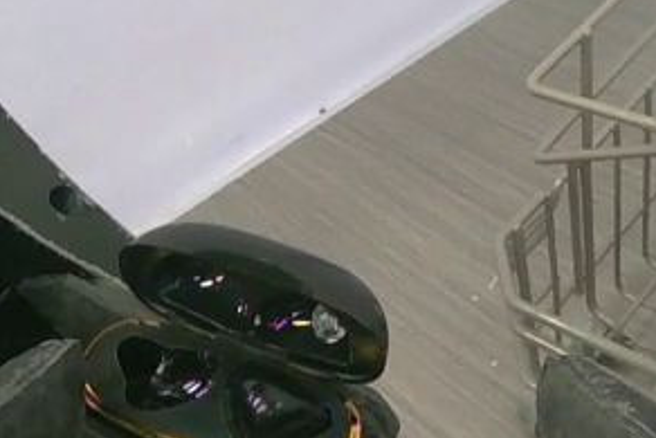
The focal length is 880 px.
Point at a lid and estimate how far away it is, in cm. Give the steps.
Location: (232, 281)
Opposite edges: (128, 245), (387, 342)
Apparent span = √((387 - 128)² + (342 - 245)²) = 277 px
Physical span ≈ 5.2 cm
Distance = focal length · physical span / apparent span = 880 · 5.2 / 277 = 16.5 cm
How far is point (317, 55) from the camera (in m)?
0.795
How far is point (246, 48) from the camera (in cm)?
74.7
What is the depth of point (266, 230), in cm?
66.7
